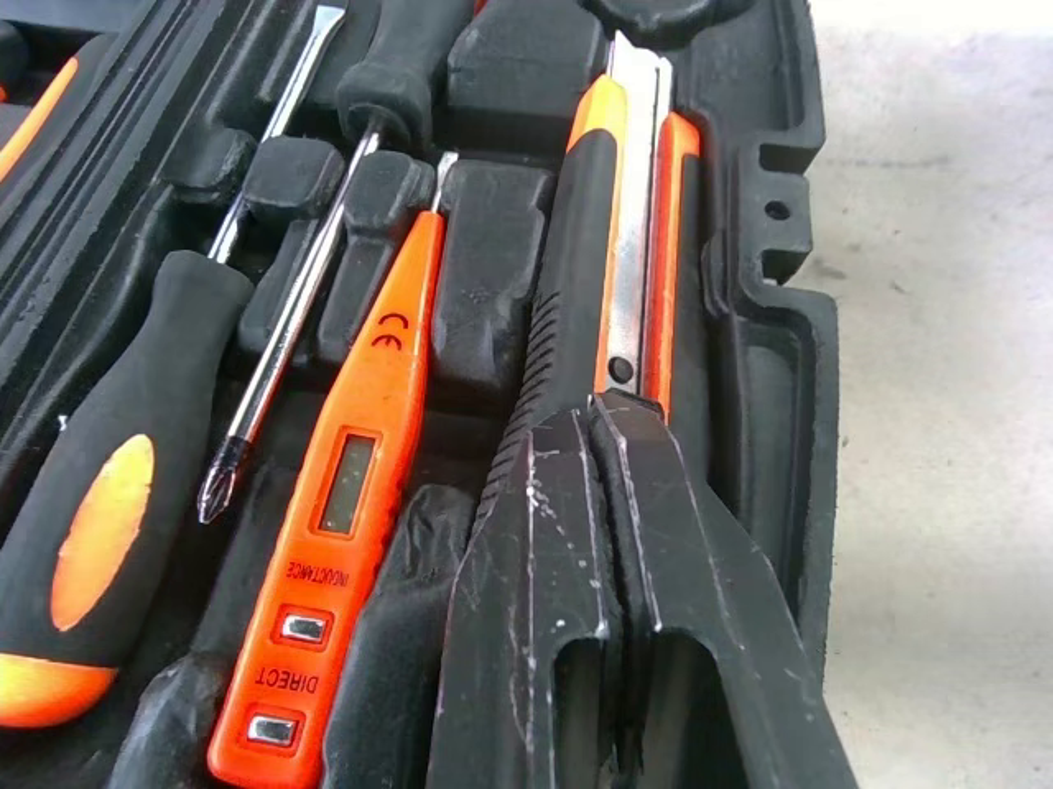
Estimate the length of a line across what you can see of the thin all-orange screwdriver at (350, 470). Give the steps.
Physical size ~ 1.7 cm
Opposite edges: (306, 458), (402, 486)
Apparent size = sqrt((402 - 306)**2 + (486 - 458)**2) = 100 px
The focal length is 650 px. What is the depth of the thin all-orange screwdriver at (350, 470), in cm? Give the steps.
Distance from the camera = focal length * physical size / apparent size = 650 * 1.7 / 100 = 11.1 cm
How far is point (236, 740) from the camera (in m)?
0.09
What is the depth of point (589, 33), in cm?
15.7
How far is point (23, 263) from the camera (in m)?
0.12
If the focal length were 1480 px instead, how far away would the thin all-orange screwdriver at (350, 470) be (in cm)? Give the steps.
Distance from the camera = focal length * physical size / apparent size = 1480 * 1.7 / 100 = 25.2 cm
